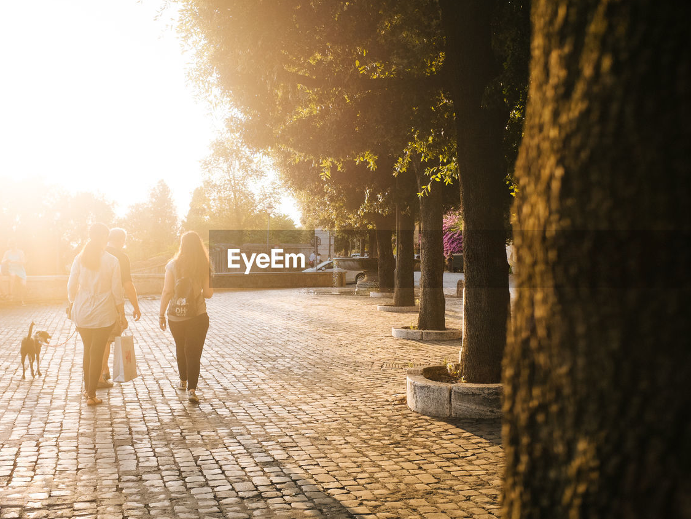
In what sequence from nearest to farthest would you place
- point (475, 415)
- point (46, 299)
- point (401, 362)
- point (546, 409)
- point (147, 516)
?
point (546, 409) < point (147, 516) < point (475, 415) < point (401, 362) < point (46, 299)

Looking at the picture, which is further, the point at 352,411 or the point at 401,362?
the point at 401,362

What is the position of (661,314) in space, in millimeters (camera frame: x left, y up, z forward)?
(-680, -118, 1532)

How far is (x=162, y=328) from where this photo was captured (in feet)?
27.0

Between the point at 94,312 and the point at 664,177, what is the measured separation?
699 cm

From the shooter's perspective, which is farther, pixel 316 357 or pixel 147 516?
pixel 316 357

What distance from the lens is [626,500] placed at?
1585 mm

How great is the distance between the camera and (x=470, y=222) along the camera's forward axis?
7723mm

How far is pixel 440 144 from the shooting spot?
1002cm

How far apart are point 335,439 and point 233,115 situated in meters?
7.25

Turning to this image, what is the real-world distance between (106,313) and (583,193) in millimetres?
6790

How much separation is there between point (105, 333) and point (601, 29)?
697cm

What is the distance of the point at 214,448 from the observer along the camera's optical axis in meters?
5.74

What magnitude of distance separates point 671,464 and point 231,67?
915cm

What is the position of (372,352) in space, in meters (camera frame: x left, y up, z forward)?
(-0.45, -1.53, 11.65)

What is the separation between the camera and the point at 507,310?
7.69 meters

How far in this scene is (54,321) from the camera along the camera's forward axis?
54.7 ft

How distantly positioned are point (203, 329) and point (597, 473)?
21.9 feet

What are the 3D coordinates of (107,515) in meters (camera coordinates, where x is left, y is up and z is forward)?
(1.44, -1.54, 4.20)

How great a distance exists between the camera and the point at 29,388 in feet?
27.4

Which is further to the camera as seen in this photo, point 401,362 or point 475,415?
point 401,362

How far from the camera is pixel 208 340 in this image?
1317 centimetres

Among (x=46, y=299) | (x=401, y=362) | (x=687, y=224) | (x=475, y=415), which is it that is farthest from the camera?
(x=46, y=299)
